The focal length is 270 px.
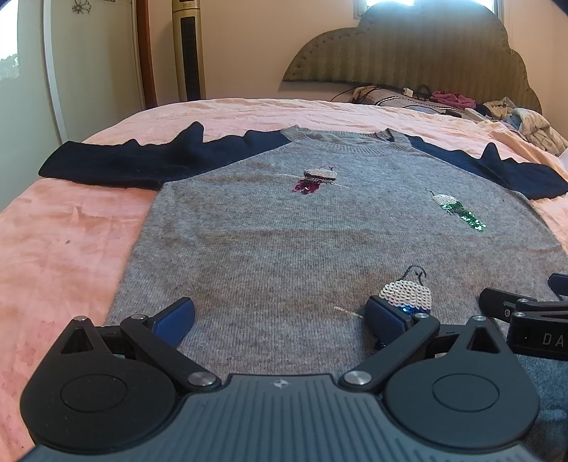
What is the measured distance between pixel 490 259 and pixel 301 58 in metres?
1.333

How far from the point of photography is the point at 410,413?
4.2 centimetres

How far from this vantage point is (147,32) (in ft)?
3.178

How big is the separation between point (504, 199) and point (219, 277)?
1.103 ft

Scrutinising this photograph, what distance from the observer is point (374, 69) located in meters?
1.144

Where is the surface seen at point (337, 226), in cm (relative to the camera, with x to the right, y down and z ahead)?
(4.4, -0.8, 20.0)

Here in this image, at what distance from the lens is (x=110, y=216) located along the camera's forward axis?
0.214 meters

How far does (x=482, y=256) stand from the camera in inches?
6.71

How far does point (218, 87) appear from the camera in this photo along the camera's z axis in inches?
47.61

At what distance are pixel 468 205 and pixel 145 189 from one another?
0.344 meters

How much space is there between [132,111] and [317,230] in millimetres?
1388

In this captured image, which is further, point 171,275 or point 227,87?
point 227,87

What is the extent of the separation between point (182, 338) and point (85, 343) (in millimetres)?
57

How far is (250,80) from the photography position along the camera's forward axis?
3.933 ft

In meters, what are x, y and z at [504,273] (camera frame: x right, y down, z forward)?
(0.179, 0.029, 0.154)

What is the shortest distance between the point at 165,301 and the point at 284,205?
123 mm

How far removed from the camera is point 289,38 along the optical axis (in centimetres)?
106.5

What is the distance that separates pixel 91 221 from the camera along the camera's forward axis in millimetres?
208

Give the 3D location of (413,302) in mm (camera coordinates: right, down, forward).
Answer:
(81, 40, 142)

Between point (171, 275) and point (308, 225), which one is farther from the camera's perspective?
point (308, 225)

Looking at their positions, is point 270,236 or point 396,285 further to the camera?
point 270,236

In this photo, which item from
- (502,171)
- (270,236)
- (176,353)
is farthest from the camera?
(502,171)

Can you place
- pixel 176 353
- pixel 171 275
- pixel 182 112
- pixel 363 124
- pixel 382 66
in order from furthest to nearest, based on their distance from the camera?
pixel 382 66 > pixel 182 112 > pixel 363 124 > pixel 171 275 > pixel 176 353
